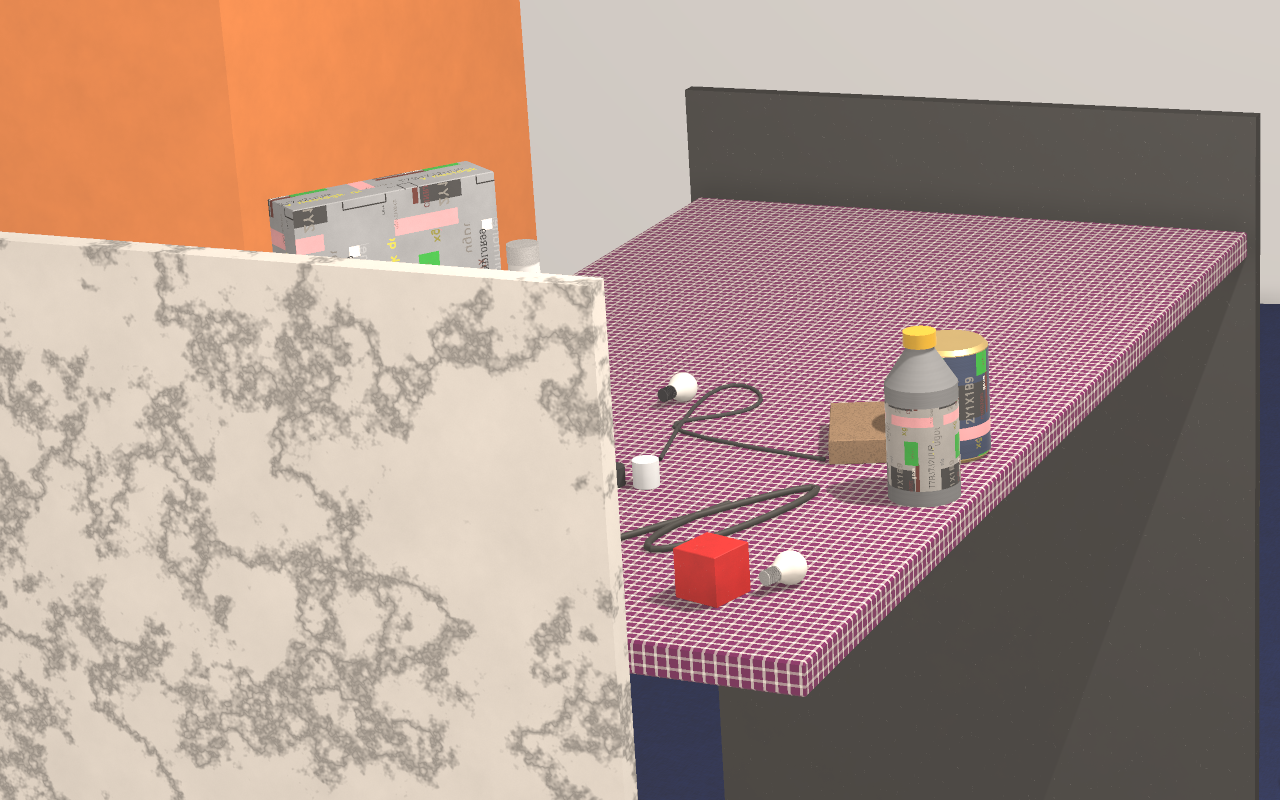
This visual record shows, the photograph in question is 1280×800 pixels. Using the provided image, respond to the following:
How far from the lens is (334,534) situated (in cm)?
224.6

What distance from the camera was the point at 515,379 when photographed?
2139 millimetres

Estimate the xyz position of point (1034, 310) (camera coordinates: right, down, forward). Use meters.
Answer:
(0.421, -0.096, 3.379)

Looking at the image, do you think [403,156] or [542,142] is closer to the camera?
[403,156]

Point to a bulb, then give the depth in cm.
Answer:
(785, 569), 265.7 cm

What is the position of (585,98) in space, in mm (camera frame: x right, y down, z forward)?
(-111, -613, 6437)

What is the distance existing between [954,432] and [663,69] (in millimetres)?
3625

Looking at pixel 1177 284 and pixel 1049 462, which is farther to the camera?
pixel 1049 462

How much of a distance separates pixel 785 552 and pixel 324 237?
1.700 ft

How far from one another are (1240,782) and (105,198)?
1537mm

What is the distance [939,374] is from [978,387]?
12.2cm

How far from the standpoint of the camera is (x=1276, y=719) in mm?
4375

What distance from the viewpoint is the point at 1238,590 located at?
3.760 m

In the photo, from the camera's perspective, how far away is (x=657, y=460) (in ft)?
9.574

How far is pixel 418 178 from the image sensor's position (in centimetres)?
290.0

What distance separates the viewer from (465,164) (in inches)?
115.73

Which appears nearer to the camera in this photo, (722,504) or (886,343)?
(722,504)

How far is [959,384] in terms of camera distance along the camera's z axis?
9.541ft
